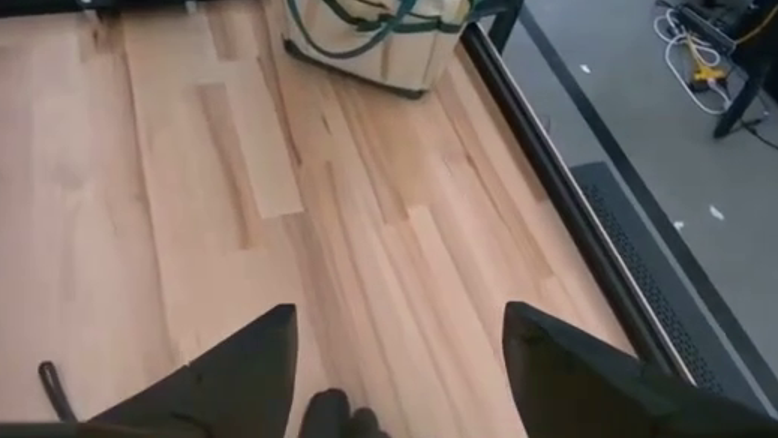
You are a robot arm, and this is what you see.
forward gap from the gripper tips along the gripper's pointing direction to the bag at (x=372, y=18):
39.6 cm
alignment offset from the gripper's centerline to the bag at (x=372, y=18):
right by 0.3 cm, then up by 9.0 cm
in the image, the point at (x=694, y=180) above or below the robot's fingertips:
above
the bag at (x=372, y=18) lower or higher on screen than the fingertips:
higher
